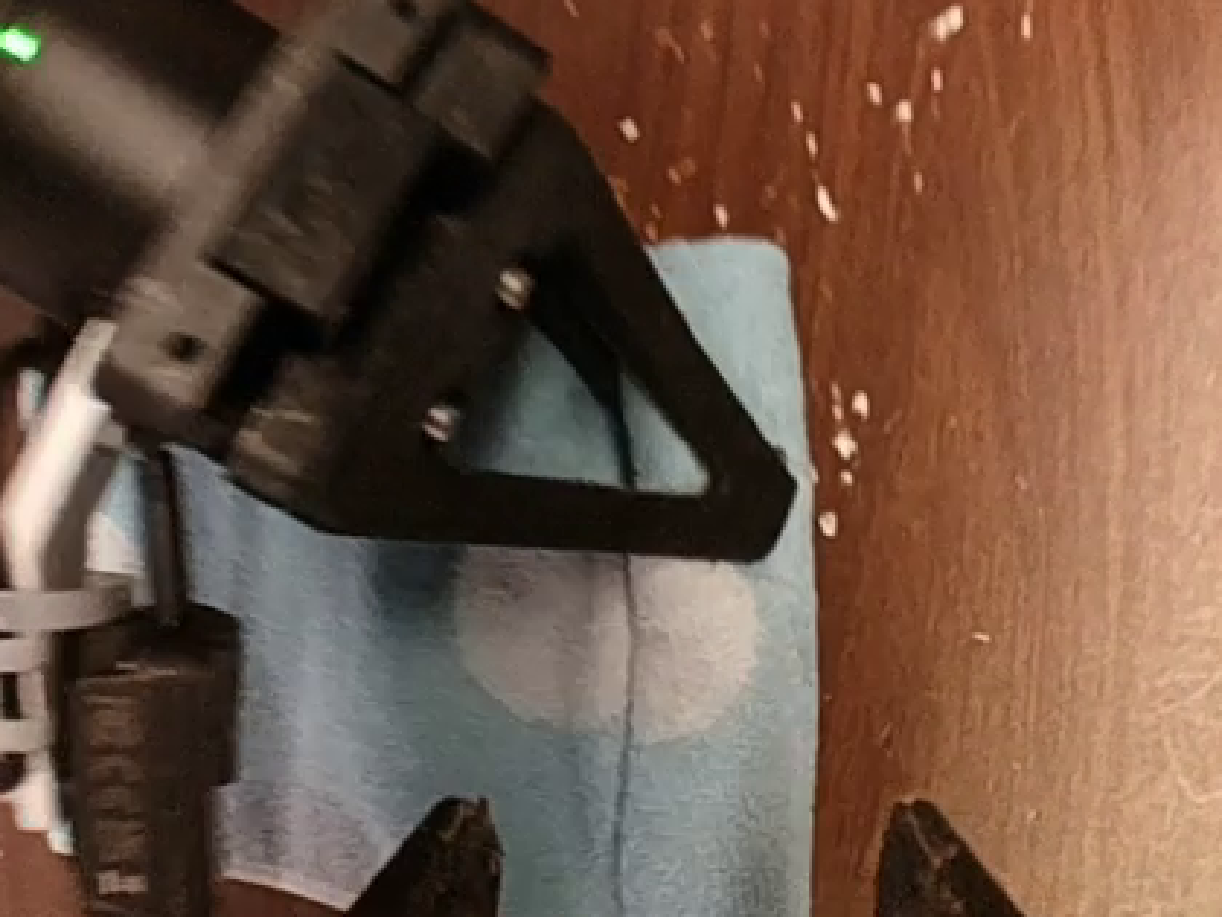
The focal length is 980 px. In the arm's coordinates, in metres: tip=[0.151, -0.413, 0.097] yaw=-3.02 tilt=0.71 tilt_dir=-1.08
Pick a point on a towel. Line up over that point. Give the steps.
Towel: pixel (629, 705)
Spot straight below the gripper: (808, 733)
Gap right in the picture ≈ -0.032 m
Gap up in the picture ≈ 0.005 m
Picture right, in the arm's axes = (cos(yaw), sin(yaw)) = (cos(-3.02), sin(-3.02)) = (-0.993, -0.121)
Picture up, in the arm's axes = (-sin(yaw), cos(yaw)) = (0.121, -0.993)
Move = gap right × picture right + gap up × picture up = -0.032 × (-0.993, -0.121) + 0.005 × (0.121, -0.993) = (0.032, -0.001) m
Target = tip + move = (0.151, -0.413) + (0.032, -0.001) = (0.183, -0.414) m
Distance to move = √(0.032² + (-0.001)²) = 0.032 m
Lined up before moving (within 0.02 m)? 0.032 ≥ 0.02, so no
